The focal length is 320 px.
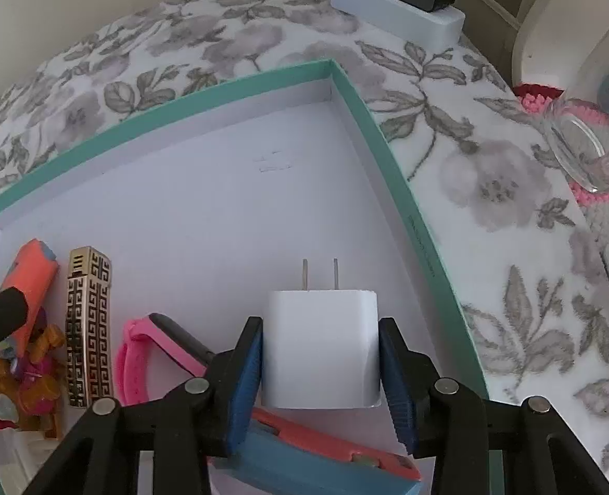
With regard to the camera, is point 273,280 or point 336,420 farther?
point 273,280

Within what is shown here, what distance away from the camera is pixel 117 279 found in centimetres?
15.1

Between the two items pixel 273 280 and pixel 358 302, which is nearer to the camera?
pixel 358 302

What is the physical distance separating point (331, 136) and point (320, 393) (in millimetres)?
132

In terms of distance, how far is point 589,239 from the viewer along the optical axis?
136mm

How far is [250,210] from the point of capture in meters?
0.16

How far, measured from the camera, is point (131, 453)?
0.06 meters

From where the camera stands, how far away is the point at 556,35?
0.481 feet

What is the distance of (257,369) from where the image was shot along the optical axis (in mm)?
101

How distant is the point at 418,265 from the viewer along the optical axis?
0.424 ft

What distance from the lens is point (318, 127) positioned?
0.569ft

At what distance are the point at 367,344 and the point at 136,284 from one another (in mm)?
118

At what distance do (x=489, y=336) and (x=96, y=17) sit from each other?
54.8cm

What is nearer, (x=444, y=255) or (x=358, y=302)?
(x=358, y=302)

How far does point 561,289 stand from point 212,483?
19.6 cm

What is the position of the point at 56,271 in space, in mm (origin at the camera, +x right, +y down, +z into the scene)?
(-156, 16, 157)

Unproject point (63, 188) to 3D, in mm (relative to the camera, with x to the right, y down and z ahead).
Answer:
(-169, -40, 175)
